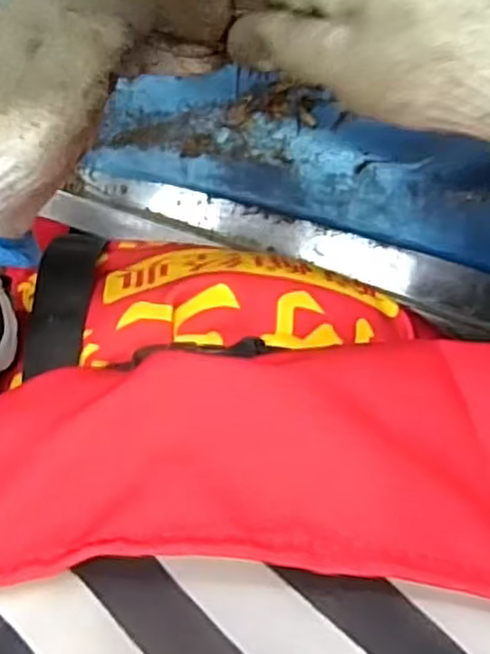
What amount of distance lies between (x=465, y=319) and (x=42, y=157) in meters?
0.293

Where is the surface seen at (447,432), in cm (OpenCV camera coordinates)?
(5.8, 2.8, 23.5)

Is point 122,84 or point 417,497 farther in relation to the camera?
point 122,84

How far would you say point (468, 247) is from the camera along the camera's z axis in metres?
0.442

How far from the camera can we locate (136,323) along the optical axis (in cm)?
33.1

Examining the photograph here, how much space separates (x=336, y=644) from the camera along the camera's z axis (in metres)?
0.190

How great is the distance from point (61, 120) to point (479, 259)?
272mm

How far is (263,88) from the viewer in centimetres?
42.7

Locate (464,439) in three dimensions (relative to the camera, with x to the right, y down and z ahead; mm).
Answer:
(63, 30, 235)

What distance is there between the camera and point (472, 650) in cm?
19.3

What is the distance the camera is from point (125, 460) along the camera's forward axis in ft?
0.718

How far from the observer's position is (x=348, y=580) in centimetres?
20.0

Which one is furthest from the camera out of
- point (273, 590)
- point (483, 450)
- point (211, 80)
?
point (211, 80)

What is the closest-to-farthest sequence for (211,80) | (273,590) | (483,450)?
(273,590) < (483,450) < (211,80)

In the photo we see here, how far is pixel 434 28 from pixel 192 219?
0.762ft

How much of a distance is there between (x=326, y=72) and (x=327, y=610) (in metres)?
0.178

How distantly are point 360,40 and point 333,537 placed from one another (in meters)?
0.165

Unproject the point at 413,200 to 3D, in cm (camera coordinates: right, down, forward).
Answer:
(10.0, -7.9, 44.7)

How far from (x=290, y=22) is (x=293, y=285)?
0.125 metres

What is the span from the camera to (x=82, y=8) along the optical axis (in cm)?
25.5

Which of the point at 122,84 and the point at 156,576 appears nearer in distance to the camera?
the point at 156,576

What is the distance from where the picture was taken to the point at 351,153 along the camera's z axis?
0.440 m

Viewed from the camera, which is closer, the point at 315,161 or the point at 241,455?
the point at 241,455
